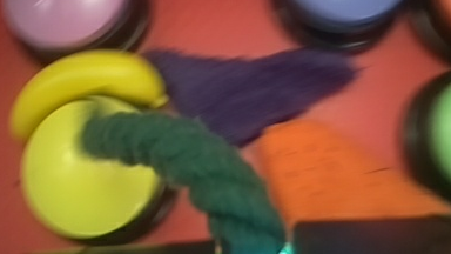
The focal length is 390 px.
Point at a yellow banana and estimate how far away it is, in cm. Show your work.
Location: (125, 75)
Edges: (14, 106), (155, 70)
Size in the image = √((155 − 14)² + (106 − 70)²) = 146 px
Real size ≈ 8.0 cm
Depth = focal length × real size ÷ size in the image = 390 × 8.0 ÷ 146 = 21.4 cm
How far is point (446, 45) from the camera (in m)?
0.238
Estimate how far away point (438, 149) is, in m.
0.210
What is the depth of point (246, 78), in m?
0.224
